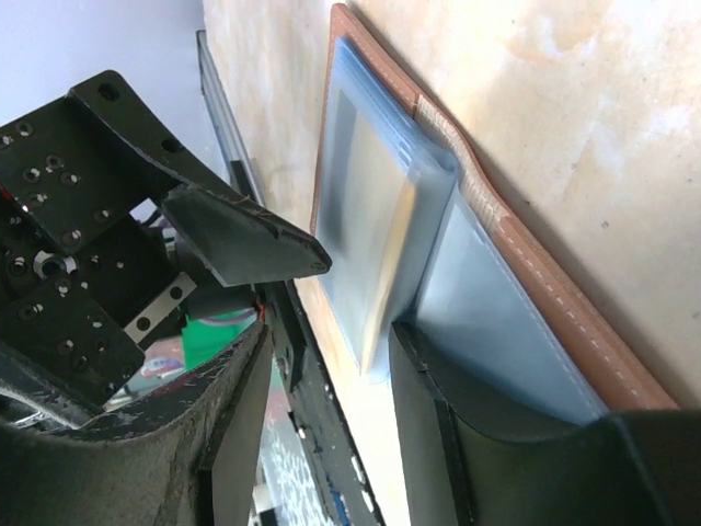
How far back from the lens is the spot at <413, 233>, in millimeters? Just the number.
116
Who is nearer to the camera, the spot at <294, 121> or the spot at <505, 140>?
spot at <505, 140>
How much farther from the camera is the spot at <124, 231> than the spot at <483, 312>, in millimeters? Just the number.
103
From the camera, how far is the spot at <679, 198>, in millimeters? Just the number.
65
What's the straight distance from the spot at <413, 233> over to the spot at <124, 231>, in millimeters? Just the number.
147
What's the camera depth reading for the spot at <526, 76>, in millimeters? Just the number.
87
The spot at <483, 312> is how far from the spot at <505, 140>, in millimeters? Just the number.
36
